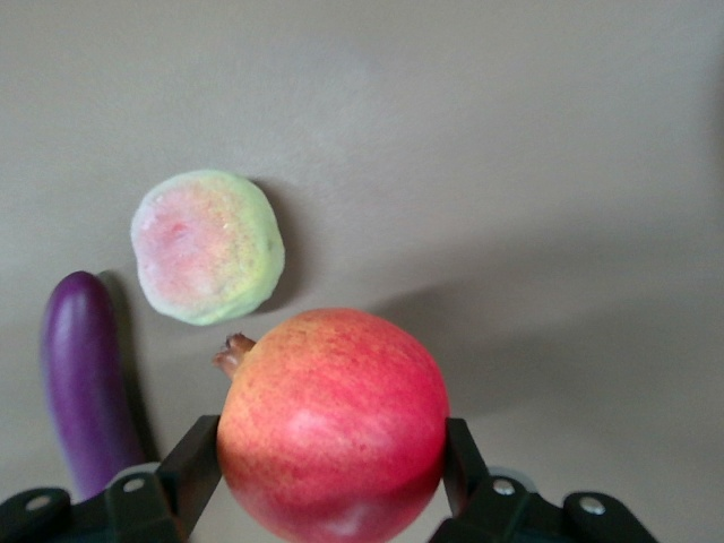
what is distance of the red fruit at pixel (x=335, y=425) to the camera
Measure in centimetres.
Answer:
about 12 cm
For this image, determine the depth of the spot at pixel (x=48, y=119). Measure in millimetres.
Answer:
about 264 mm
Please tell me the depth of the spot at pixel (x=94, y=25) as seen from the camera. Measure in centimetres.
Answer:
about 25 cm
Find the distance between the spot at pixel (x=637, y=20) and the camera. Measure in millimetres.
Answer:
about 226 mm
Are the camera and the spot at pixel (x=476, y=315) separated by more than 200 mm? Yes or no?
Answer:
yes
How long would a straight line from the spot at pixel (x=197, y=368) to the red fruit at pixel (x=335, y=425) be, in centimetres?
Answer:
about 18 cm
